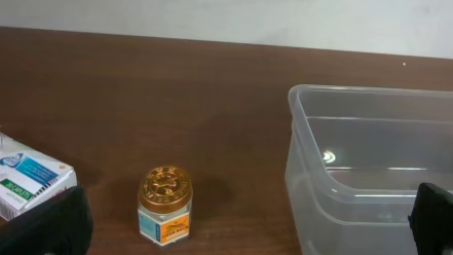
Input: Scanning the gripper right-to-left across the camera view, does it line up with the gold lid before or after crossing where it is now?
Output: after
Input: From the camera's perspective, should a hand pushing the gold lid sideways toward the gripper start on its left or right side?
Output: left
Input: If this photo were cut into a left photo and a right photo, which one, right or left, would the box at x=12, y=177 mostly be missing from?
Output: right
